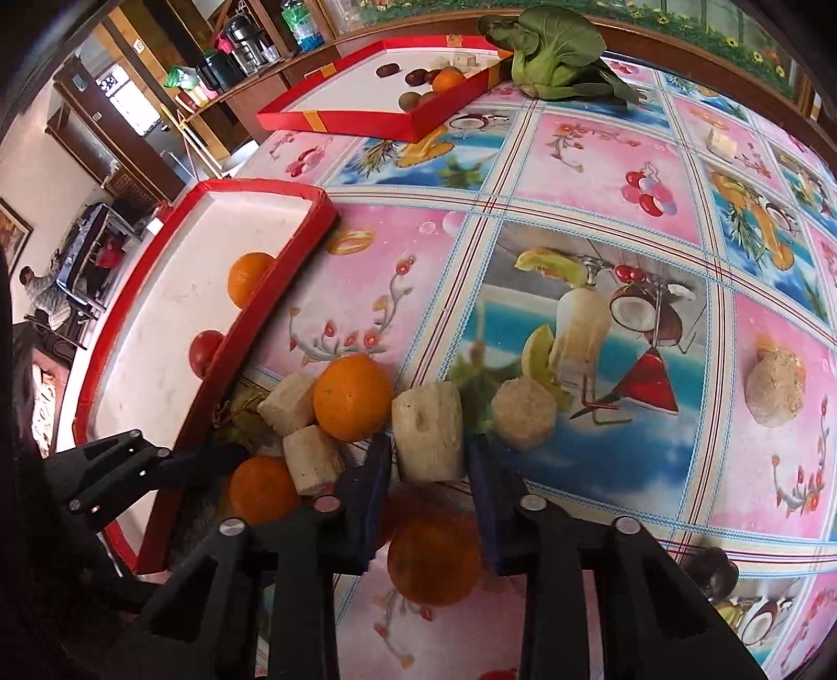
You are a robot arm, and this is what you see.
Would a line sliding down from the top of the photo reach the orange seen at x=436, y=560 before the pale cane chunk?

no

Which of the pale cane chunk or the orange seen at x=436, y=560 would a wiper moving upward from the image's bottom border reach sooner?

the orange

